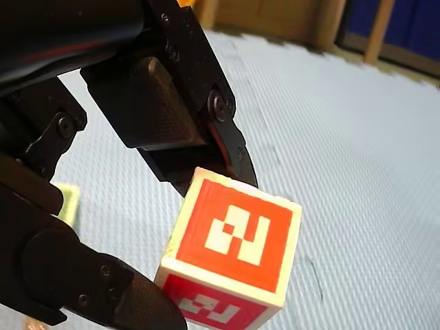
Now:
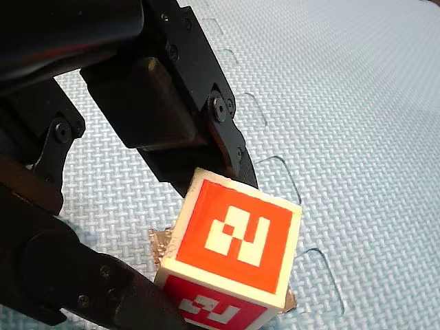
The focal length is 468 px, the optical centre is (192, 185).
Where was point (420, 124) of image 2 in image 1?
[425, 223]
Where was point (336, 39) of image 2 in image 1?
[363, 137]
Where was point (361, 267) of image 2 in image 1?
out of view
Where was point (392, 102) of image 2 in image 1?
[404, 202]
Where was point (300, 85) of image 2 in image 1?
[329, 182]
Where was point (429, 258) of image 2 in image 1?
out of view
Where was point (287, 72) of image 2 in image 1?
[319, 168]
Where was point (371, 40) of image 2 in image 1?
[393, 138]
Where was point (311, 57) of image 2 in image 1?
[340, 154]
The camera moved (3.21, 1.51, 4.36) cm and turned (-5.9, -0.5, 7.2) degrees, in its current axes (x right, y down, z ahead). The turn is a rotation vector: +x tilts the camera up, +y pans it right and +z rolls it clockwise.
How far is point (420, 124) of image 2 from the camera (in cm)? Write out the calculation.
Same point in image 1: (425, 223)
Lens distortion: too large to triangulate
Depth by eye: about 27.5 cm
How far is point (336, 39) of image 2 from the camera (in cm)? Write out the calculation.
Same point in image 1: (363, 137)
Lens distortion: too large to triangulate
Depth by eye: about 34.1 cm
